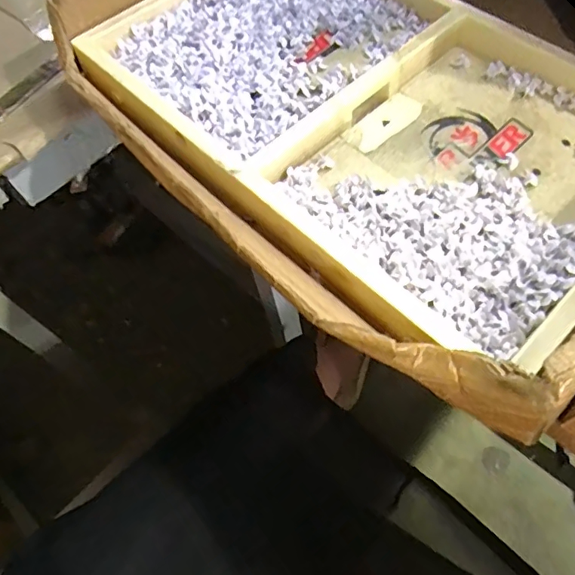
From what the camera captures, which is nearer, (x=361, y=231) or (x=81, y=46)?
(x=361, y=231)

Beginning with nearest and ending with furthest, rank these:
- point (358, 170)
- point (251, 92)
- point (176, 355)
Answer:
1. point (358, 170)
2. point (251, 92)
3. point (176, 355)

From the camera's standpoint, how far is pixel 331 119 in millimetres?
268

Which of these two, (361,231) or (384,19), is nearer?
(361,231)

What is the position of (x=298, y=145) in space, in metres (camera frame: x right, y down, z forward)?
(0.006, -0.076, 0.261)

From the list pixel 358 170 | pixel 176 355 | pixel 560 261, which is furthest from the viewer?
pixel 176 355

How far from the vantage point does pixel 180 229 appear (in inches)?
51.29

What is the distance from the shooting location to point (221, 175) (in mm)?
259

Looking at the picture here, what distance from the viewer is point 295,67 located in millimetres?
306

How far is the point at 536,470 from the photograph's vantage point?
87.3 centimetres

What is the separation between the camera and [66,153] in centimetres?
35.3

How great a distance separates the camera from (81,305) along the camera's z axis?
1.118 metres

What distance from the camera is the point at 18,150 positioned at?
32.2 cm

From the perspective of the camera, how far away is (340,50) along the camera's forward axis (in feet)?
1.047

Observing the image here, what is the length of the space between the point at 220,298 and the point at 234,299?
1.23 inches

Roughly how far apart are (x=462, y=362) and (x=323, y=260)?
79 mm

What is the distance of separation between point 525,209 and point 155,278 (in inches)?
38.96

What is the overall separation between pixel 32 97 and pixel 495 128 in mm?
302

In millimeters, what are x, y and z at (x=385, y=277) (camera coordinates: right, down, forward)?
(46, -5, 231)

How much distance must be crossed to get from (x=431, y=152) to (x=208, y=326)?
35.05 inches

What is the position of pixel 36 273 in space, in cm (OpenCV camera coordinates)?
(-57.7, -3.4, 117.3)

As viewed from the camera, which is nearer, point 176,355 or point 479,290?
point 479,290

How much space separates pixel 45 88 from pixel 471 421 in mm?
871
